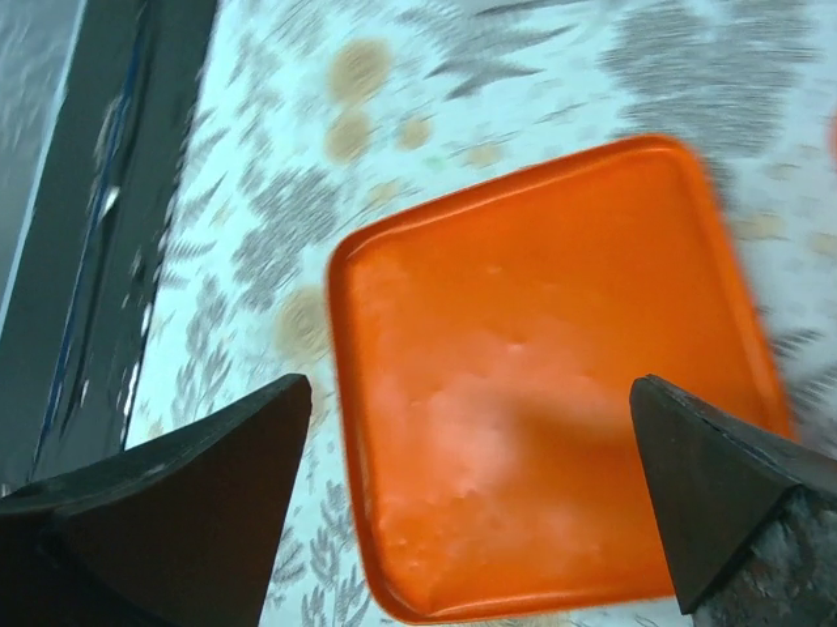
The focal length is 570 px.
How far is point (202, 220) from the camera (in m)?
0.336
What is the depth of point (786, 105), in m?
0.244
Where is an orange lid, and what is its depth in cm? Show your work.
Pixel: (549, 286)
Endpoints: (346, 453), (761, 334)
Apparent size = √((761 - 346)² + (453 - 334)²) = 432 px
Real size ≈ 19.1 cm
Depth = focal length · real size / apparent size = 570 · 19.1 / 432 = 25.2 cm
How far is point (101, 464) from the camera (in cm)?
8.9
